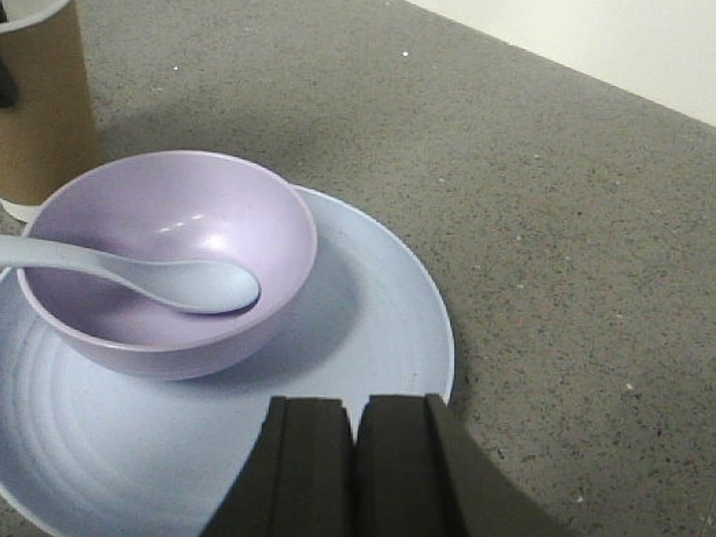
> When you look at this picture and think about how far things are from the camera, which would you say is nearer, point [711, 68] or point [258, 400]?
point [258, 400]
> whats closer to the camera point [603, 100] or point [248, 131]
point [248, 131]
> Give me the range from the camera to point [649, 214]. I need it in mm.
462
